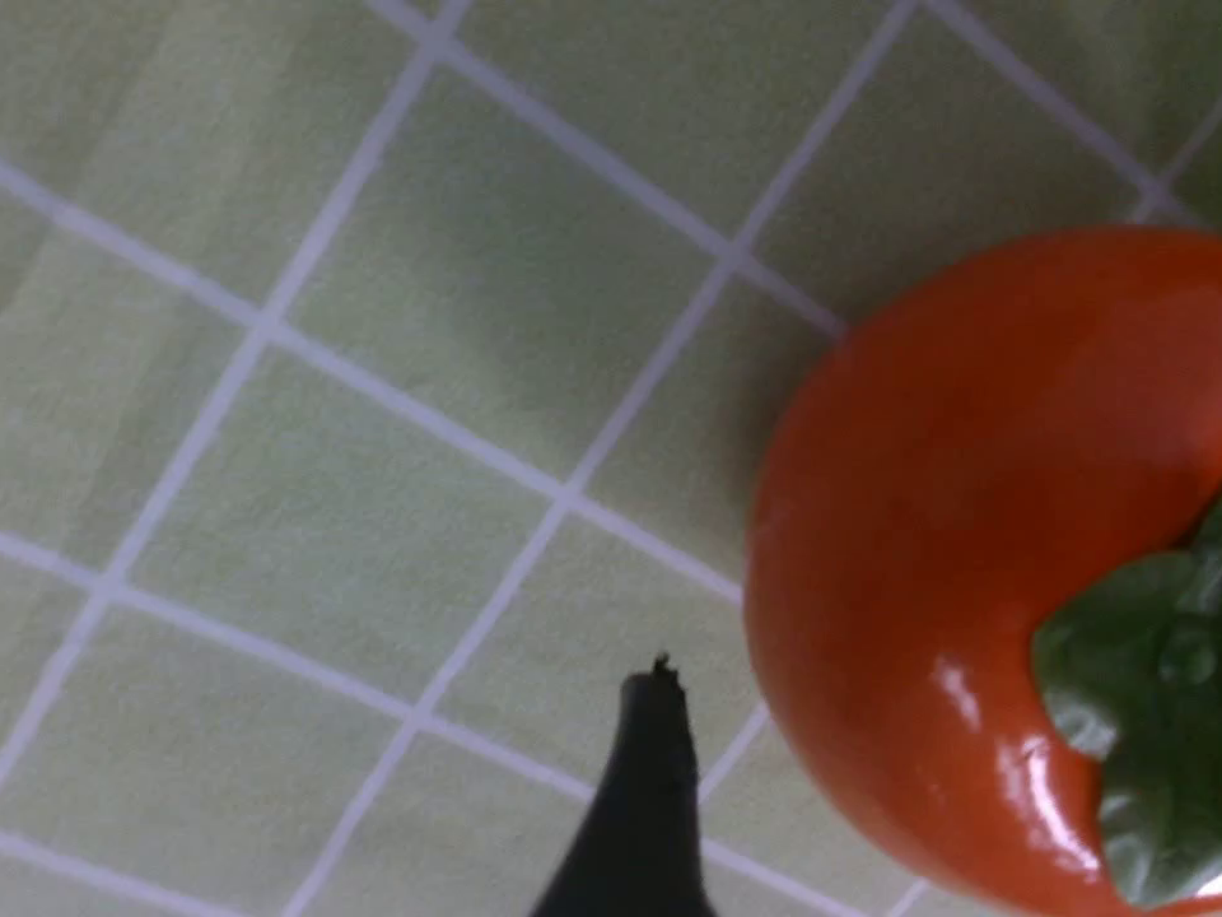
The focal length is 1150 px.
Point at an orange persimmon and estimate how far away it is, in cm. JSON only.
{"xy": [1022, 428], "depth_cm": 11.1}
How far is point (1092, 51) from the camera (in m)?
0.152
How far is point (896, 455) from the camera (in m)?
0.117
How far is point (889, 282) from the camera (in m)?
0.158
